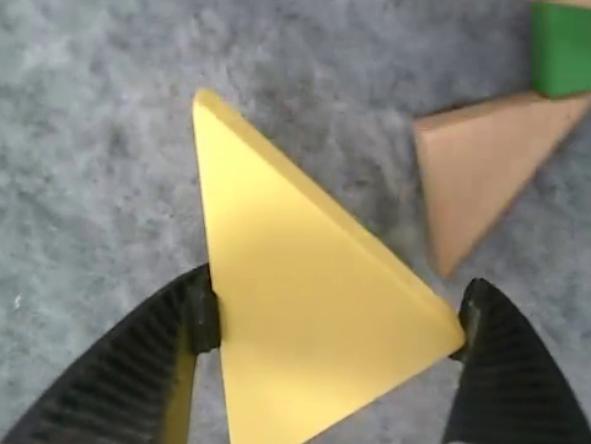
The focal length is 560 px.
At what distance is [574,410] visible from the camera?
89 mm

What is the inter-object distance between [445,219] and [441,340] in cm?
2.5

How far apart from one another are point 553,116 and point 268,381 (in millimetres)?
80

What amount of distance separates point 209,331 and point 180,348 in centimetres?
1.2

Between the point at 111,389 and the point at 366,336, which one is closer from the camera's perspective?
the point at 111,389

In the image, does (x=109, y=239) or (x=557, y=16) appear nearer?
(x=557, y=16)

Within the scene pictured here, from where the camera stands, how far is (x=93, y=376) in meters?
0.091

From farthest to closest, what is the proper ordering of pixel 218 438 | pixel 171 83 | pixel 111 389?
pixel 218 438
pixel 171 83
pixel 111 389

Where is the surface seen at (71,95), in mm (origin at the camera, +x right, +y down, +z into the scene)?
(-46, -26, 112)

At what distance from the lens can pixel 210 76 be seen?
0.110 m

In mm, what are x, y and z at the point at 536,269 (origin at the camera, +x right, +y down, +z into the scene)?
(56, 11, 134)

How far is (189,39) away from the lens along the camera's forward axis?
0.107 m

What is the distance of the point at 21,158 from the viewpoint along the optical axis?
0.119 m

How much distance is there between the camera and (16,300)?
138mm

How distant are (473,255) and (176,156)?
71mm

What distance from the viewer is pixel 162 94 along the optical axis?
4.41 inches

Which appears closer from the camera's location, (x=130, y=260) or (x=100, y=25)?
(x=100, y=25)

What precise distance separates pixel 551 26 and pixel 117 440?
0.097m

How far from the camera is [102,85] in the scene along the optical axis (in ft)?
0.364

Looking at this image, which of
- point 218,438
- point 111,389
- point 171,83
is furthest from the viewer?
point 218,438

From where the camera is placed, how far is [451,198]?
0.386 ft

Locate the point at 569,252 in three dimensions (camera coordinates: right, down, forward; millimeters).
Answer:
(62, 7, 132)

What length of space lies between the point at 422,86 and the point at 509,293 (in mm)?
57
